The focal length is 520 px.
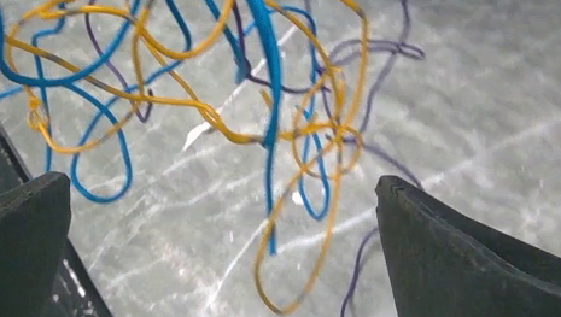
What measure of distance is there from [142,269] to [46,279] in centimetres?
20.8

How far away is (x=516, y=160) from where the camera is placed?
10.63 inches

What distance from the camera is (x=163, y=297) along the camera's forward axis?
0.319 m

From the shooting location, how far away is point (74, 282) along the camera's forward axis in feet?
1.138

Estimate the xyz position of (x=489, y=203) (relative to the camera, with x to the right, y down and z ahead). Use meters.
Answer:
(0.103, 0.022, 0.269)

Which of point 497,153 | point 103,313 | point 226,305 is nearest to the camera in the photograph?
point 497,153

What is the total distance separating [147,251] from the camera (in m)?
0.334

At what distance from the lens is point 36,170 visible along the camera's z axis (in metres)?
0.394

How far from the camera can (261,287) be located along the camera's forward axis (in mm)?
299

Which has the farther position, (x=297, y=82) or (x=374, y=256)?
(x=297, y=82)

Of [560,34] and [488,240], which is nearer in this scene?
[488,240]

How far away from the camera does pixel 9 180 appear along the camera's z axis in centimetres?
40.0

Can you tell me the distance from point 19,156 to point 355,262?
0.293m

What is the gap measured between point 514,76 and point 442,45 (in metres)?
0.043

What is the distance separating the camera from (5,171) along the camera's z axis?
1.322 feet

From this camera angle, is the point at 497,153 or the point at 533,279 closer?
the point at 533,279

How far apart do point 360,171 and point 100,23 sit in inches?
10.13

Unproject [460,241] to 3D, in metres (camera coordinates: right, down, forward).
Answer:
(0.032, 0.015, 0.098)

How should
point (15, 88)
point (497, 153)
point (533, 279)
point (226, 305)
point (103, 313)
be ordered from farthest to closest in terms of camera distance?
point (15, 88)
point (103, 313)
point (226, 305)
point (497, 153)
point (533, 279)

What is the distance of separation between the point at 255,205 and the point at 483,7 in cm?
17.4

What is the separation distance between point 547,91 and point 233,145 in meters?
0.178

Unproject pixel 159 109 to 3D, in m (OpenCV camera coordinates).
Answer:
(-0.086, -0.035, 0.367)

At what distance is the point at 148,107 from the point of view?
37.0cm
